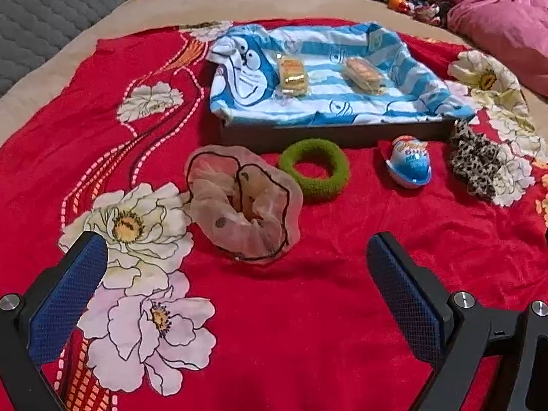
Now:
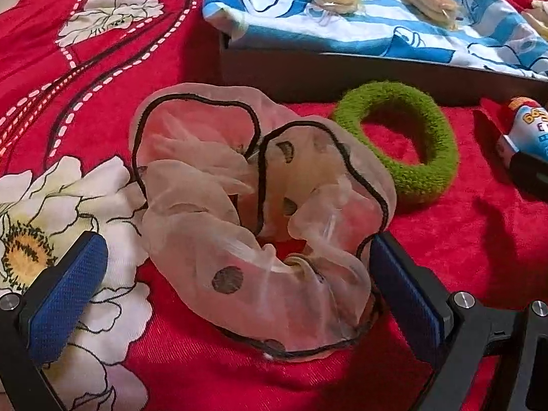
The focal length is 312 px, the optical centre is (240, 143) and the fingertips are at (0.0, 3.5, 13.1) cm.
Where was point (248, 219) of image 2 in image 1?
[235, 202]
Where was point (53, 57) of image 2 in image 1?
[119, 128]
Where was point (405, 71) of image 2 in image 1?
[325, 131]
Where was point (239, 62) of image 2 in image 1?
[231, 133]
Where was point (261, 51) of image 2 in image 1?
[242, 127]
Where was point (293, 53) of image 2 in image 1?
[258, 128]
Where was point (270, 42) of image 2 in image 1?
[245, 124]
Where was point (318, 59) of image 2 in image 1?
[272, 130]
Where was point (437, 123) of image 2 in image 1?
[337, 158]
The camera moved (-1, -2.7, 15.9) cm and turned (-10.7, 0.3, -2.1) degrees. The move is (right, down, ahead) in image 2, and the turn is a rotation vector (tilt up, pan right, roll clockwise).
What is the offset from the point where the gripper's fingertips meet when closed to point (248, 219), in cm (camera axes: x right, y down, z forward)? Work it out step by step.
Match in image 1: (235, 202)
Lens distortion: small
Corrected for the turn = (235, 202) rotated by (10.7, -0.3, 2.1) degrees = (232, 143)
Disparity in y = 143 - 219 = -76 px
Pixels from centre = 143 - 143 = 0 px
Depth = (focal length * move down - pixels from centre * move ahead) / disparity = (312 * (-2.7) - 0 * 15.9) / (-76) = (-842.4 - 0) / (-76) = -842.4 / (-76) = 11.1 cm
Right of the camera = (x - centre x) * depth / focal length = (248 - 240) * 11.1 / 312 = 0.3 cm
Down from the camera = (y - centre y) * depth / focal length = (219 - 143) * 11.1 / 312 = 2.7 cm
From the fingertips = (right, down, depth) - fingertips = (0.3, 2.7, 11.1) - (0.0, 3.5, 13.1) = (0.3, -0.8, -2.0) cm
Between the fingers? maybe
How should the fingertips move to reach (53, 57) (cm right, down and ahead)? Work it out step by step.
Match in image 1: (119, 128)
Lens distortion: too large to triangulate
Estimated depth ~ 19.3 cm
Right of the camera ~ -13.7 cm
Down from the camera ~ -6.3 cm
From the fingertips = (right, down, depth) - fingertips = (-13.7, -6.3, 19.3) - (0.0, 3.5, 13.1) = (-13.7, -9.8, 6.2) cm
Between the fingers? no
